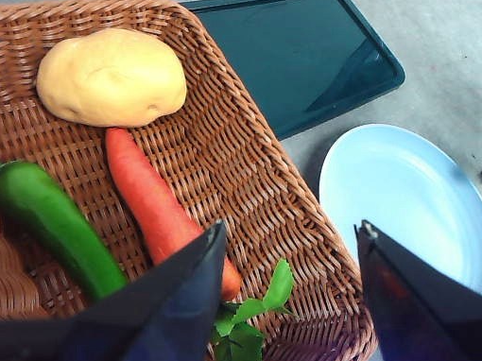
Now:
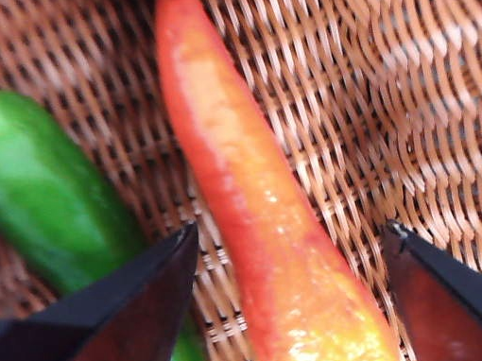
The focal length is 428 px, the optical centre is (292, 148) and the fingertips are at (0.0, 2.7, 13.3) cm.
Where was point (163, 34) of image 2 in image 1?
[111, 142]
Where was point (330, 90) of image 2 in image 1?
[192, 176]
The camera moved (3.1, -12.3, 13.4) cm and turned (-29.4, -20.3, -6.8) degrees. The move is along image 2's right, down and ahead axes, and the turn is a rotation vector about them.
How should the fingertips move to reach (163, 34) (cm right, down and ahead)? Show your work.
Match in image 1: (111, 142)
Lens distortion: small
Without the rotation = (111, 142) rotated by (29.4, 20.3, 6.8) degrees = (277, -107)
Parallax in y = -107 − 34 = -141 px
Pixels from centre = -107 − 148 = -255 px
Depth = (focal length × move down − pixels from centre × move ahead) / parallax = (428 × (-12.3) − (-255) × 13.4) / (-141) = (-5264.4 − (-3417)) / (-141) = -1847.4 / (-141) = 13.1 cm
Right of the camera = (x − centre x) × depth / focal length = (163 − 292) × 13.1 / 428 = -3.9 cm
Down from the camera = (y − centre y) × depth / focal length = (34 − 148) × 13.1 / 428 = -3.5 cm
Offset = (right, down, depth) − fingertips = (-3.9, -3.5, 13.1) − (0.0, 2.7, 13.3) = (-3.9, -6.2, -0.2) cm
Between the fingers? no
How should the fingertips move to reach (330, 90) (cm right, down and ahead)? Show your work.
Match in image 1: (192, 176)
Lens distortion: small
Without the rotation = (192, 176) rotated by (29.4, 20.3, 6.8) degrees = (358, -62)
Parallax in y = -62 − 90 = -152 px
Pixels from centre = -62 − 148 = -210 px
Depth = (focal length × move down − pixels from centre × move ahead) / parallax = (428 × (-12.3) − (-210) × 13.4) / (-152) = (-5264.4 − (-2814)) / (-152) = -2450.4 / (-152) = 16.1 cm
Right of the camera = (x − centre x) × depth / focal length = (330 − 292) × 16.1 / 428 = 1.4 cm
Down from the camera = (y − centre y) × depth / focal length = (90 − 148) × 16.1 / 428 = -2.2 cm
Offset = (right, down, depth) − fingertips = (1.4, -2.2, 16.1) − (0.0, 2.7, 13.3) = (1.4, -4.9, 2.8) cm
Between the fingers? no
